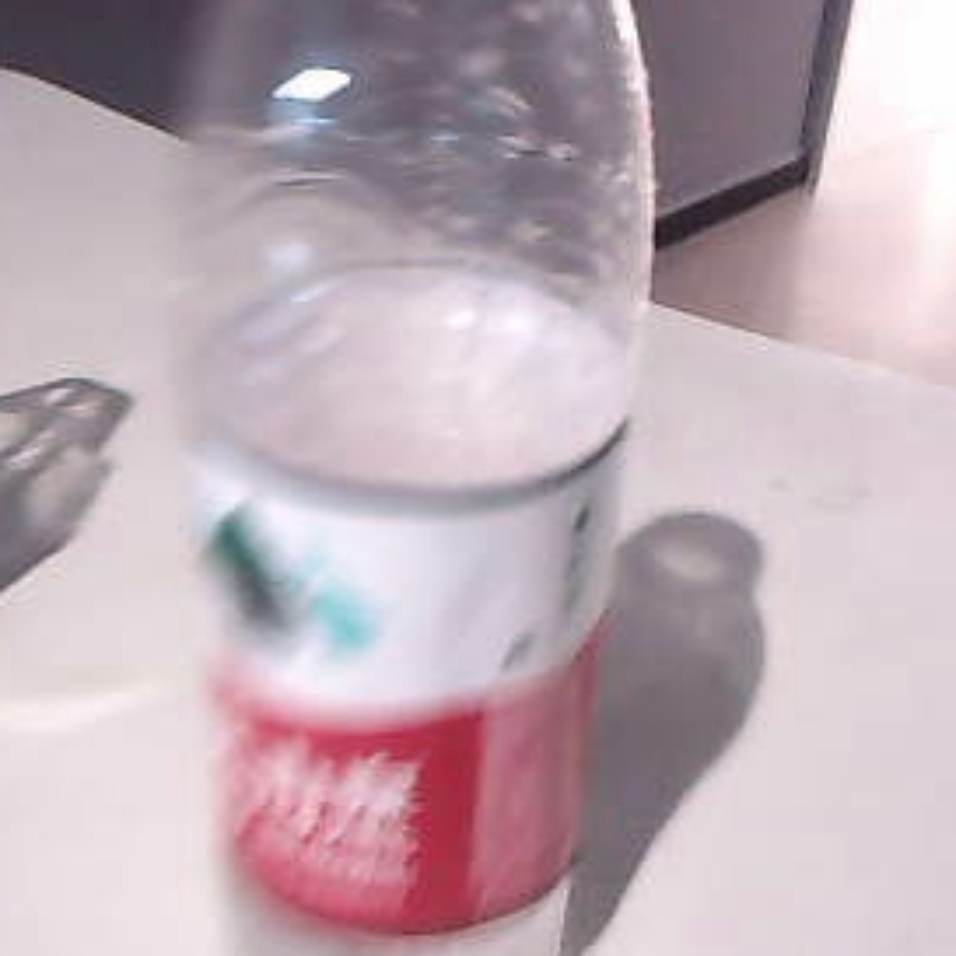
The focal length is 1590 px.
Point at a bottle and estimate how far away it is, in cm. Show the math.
Pixel: (414, 229)
Edge pixels: (183, 365), (632, 365)
Size in pixels = 632 - 183 = 449 px
Actual size ≈ 5.9 cm
Depth = focal length · actual size / size in pixels = 1590 · 5.9 / 449 = 20.9 cm
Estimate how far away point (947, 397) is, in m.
0.489
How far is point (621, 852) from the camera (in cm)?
33.3
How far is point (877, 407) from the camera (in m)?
0.482
